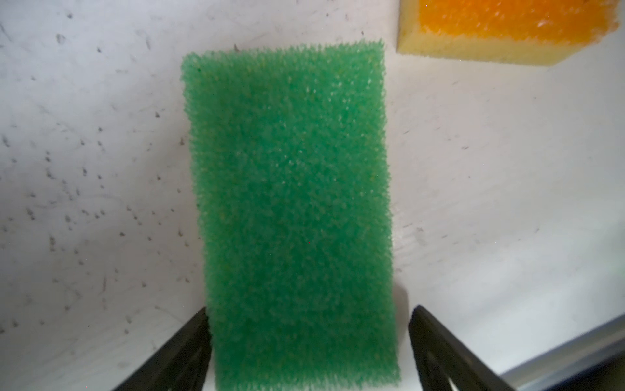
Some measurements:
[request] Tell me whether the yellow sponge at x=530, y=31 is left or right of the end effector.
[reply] right
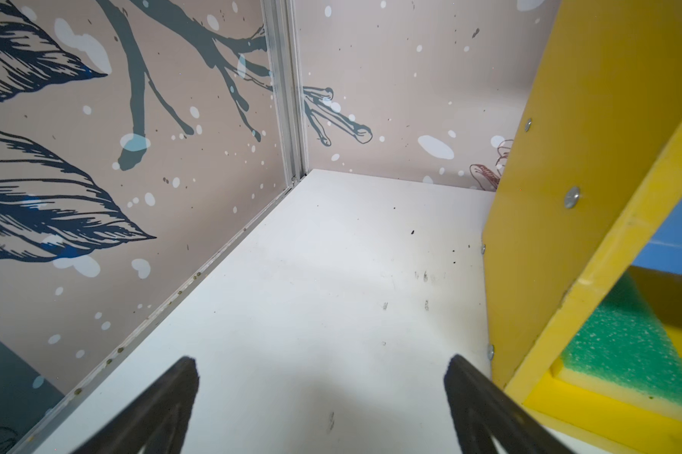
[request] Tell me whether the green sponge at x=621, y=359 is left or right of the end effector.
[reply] right
